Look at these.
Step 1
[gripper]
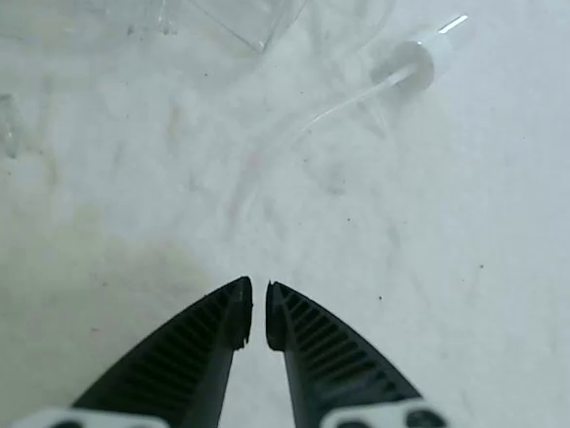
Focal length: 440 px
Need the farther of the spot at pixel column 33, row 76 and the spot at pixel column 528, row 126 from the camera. spot at pixel column 528, row 126
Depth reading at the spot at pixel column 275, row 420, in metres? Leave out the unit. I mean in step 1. 0.149
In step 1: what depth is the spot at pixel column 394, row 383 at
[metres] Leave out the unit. 0.092
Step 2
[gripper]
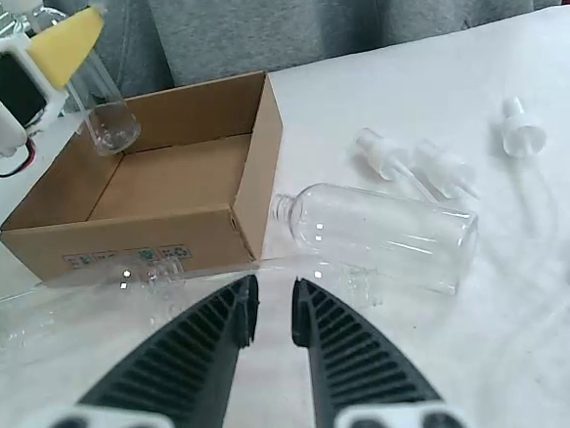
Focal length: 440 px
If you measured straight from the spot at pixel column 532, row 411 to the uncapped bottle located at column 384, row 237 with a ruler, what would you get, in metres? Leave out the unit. 0.110
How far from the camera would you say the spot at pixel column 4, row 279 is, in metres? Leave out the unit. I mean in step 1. 0.140
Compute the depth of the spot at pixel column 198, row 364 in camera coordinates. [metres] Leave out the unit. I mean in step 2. 0.098
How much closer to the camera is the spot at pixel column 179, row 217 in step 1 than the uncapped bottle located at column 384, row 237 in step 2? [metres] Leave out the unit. 0.094
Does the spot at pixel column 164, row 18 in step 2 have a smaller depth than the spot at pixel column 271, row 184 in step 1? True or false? False.
